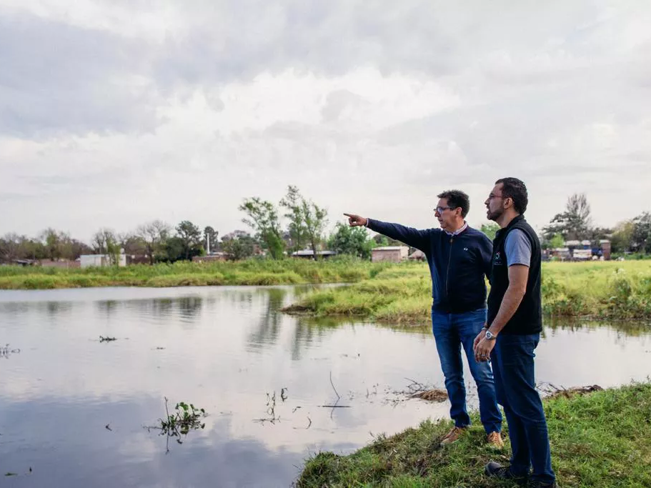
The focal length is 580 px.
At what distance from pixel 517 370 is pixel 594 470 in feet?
3.05

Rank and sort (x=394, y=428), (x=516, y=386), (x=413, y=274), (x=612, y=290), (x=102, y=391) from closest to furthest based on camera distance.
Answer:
(x=516, y=386)
(x=394, y=428)
(x=102, y=391)
(x=612, y=290)
(x=413, y=274)

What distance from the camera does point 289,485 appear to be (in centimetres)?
453

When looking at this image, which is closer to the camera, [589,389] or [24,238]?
[589,389]

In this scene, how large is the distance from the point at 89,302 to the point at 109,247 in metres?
32.5

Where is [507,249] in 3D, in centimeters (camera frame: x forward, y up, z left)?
(333, -3, -104)

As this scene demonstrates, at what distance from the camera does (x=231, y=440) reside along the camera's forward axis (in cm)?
561

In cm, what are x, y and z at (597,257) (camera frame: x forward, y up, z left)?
(6095, -142, -2845)

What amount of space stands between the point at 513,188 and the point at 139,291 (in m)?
28.2

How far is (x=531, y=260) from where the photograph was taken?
3383mm

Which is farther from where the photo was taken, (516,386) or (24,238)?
(24,238)

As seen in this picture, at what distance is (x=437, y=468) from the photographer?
3.89 m

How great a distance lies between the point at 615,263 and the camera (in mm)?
32720

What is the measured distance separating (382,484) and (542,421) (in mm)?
1138

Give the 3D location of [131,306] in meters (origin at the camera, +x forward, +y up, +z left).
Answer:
(20.59, -2.25, 7.02)

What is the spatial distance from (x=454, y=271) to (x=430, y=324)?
844cm

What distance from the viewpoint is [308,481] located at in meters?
4.37

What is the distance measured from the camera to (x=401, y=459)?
4.21 meters

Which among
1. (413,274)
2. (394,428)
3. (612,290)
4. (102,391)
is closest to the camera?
(394,428)

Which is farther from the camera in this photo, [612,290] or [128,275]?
[128,275]

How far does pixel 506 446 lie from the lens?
4.11 metres

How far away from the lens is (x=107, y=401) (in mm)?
7137

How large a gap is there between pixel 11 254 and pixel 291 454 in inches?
2945
